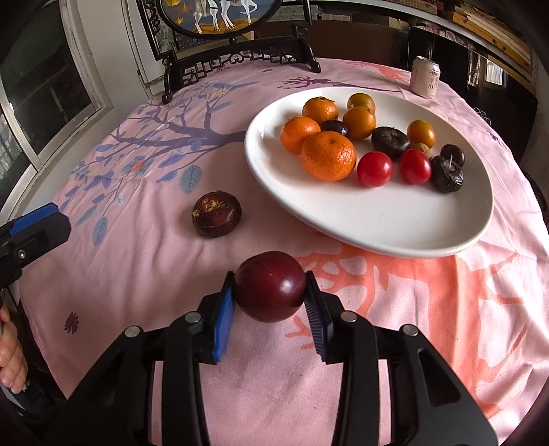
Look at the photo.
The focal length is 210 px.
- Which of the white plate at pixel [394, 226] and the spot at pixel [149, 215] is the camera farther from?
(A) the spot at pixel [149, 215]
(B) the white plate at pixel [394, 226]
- A
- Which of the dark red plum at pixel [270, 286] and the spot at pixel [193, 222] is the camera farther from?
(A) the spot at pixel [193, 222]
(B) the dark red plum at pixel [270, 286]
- A
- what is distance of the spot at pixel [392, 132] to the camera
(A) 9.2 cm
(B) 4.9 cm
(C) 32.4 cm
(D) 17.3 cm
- D
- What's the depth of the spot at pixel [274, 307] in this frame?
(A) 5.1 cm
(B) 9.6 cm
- B
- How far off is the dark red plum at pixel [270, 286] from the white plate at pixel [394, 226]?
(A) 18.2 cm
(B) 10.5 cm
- B
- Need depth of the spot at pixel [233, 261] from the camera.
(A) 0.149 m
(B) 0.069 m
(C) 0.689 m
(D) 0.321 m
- A
